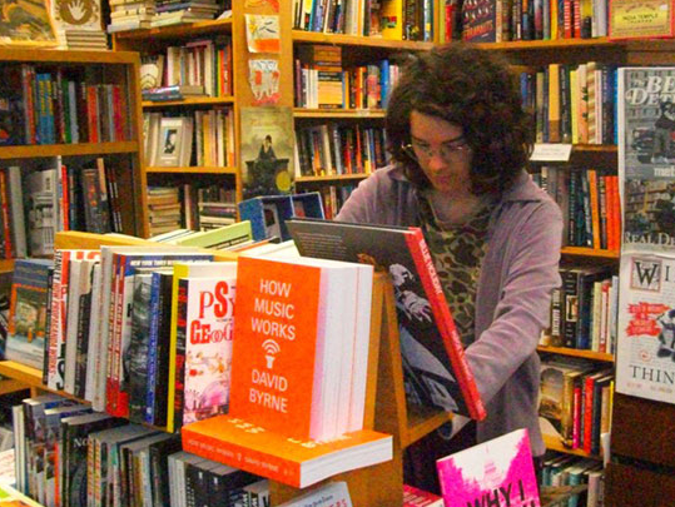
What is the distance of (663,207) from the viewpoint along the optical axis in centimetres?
219

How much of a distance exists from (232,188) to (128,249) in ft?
9.57

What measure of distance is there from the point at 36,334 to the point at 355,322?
0.81 m

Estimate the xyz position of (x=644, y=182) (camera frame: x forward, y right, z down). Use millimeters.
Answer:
(2207, 798, -186)

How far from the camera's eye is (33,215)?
2.83 metres

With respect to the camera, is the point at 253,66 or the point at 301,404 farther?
the point at 253,66

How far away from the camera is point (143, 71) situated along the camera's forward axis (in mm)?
4597

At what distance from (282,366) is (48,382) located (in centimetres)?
60

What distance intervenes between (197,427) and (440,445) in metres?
0.71

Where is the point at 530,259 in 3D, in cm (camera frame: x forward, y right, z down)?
(169, 38, 1)

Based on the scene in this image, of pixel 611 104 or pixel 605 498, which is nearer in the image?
pixel 605 498

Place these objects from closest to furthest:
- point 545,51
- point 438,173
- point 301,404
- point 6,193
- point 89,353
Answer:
point 301,404
point 89,353
point 438,173
point 6,193
point 545,51

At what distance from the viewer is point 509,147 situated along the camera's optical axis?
1788 mm

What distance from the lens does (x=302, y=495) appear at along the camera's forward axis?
1210 millimetres

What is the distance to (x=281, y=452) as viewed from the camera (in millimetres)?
1116

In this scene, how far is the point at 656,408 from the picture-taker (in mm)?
2280

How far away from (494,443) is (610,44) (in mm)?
2249

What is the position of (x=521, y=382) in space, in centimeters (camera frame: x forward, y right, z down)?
(177, 38, 27)

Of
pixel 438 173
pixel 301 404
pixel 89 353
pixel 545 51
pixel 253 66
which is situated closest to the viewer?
pixel 301 404

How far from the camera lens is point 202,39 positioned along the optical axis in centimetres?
441

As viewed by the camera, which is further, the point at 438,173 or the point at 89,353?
the point at 438,173

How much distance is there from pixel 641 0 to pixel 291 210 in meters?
1.16

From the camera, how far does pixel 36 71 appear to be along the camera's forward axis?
2.93m
